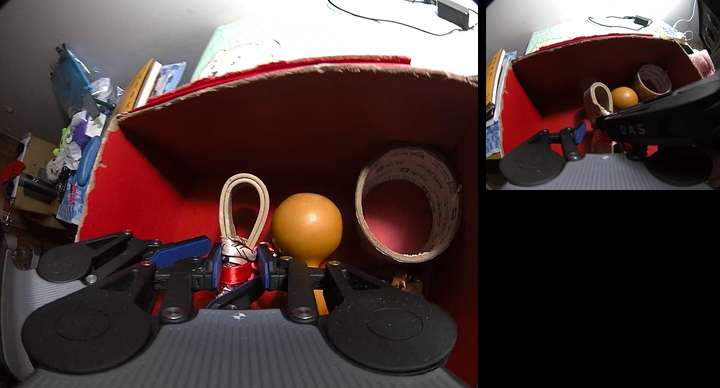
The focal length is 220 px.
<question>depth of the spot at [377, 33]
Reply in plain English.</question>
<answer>0.220 metres or so.</answer>
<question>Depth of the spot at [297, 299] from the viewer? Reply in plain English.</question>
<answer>Maybe 0.064 metres.</answer>
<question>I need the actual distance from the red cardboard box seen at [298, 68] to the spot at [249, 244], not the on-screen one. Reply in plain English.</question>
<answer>Estimated: 0.107 metres.</answer>
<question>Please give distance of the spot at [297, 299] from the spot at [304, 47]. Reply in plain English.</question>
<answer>~0.339 metres</answer>
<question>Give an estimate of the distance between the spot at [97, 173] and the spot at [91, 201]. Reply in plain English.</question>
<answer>roughly 0.026 metres</answer>
